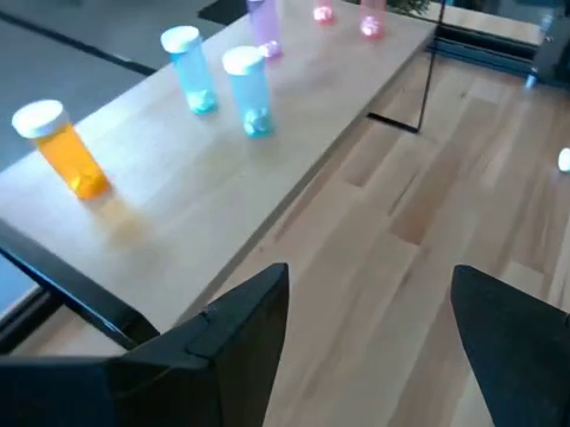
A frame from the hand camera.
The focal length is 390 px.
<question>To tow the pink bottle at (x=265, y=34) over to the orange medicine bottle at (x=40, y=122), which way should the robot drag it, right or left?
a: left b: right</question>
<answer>a</answer>
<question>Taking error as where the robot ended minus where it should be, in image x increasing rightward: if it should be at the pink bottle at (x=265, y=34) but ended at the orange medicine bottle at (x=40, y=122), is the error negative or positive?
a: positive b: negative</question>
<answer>b</answer>
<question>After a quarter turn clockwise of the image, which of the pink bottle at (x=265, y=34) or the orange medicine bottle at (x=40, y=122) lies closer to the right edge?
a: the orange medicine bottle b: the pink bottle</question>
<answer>b</answer>
